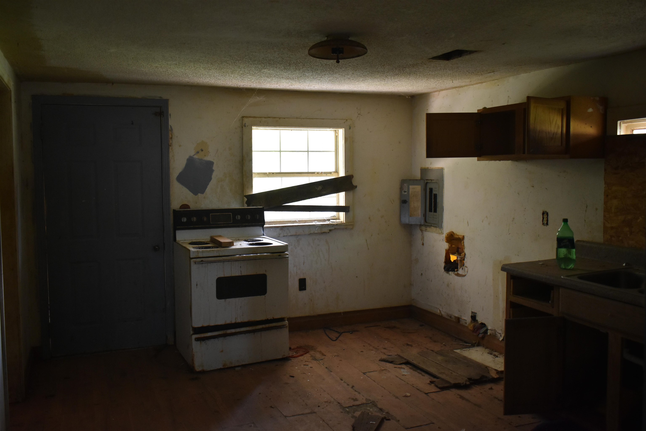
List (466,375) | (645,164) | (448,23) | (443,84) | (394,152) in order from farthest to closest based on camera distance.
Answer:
(394,152) > (443,84) > (466,375) > (645,164) > (448,23)

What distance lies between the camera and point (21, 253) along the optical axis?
3.60 m

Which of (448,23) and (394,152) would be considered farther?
(394,152)

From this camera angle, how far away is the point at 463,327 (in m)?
4.41

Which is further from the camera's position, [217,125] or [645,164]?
[217,125]

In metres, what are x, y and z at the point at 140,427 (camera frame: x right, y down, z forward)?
(-1.04, 1.21, 2.88)

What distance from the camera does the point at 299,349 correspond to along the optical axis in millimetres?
4160

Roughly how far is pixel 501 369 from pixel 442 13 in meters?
2.59

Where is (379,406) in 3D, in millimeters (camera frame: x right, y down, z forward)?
(351, 1185, 3133)

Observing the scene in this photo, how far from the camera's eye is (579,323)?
9.31ft

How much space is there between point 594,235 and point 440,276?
1.67 metres

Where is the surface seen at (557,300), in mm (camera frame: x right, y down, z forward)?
(1304, 473, 2795)

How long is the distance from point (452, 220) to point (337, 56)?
2334mm

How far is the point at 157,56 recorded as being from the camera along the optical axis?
119 inches

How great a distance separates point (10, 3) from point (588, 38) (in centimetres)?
271

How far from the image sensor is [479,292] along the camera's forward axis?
4238mm

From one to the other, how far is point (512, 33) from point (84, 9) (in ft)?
6.58

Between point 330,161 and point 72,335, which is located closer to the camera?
point 72,335

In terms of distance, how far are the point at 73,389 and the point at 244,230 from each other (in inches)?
67.9

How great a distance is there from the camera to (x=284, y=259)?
12.7 ft

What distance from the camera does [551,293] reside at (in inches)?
111

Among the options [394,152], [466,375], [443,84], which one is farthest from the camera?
[394,152]

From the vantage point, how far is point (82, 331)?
4.04m
